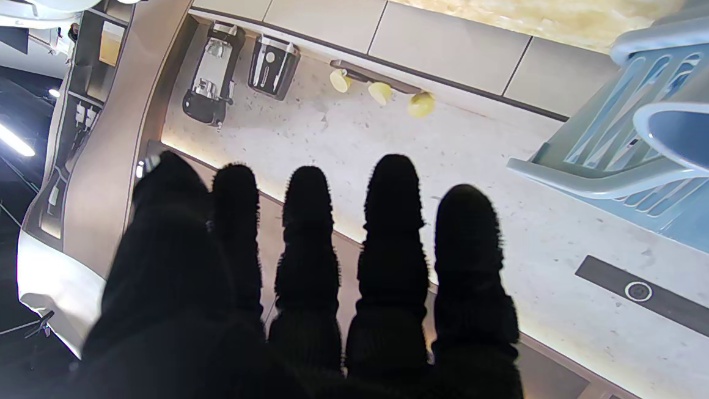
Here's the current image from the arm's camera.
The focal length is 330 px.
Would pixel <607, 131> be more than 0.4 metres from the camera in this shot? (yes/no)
No
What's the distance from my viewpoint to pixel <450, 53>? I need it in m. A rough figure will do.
0.58 metres
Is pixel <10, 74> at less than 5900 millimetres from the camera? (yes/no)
Yes
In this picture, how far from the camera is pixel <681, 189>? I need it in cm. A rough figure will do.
42 centimetres
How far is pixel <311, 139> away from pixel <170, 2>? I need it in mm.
516 millimetres
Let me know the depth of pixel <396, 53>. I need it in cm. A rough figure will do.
60 centimetres
